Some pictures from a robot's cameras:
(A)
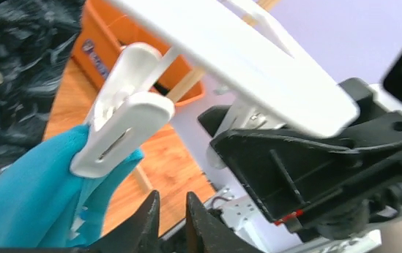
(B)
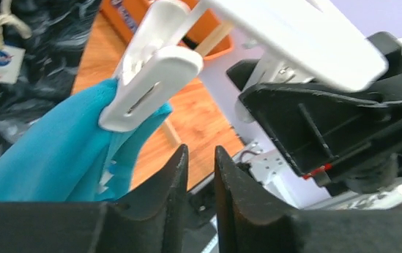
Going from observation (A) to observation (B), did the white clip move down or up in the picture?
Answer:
Up
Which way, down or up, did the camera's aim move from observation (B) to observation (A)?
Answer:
Up
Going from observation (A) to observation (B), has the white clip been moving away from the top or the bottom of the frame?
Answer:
The bottom
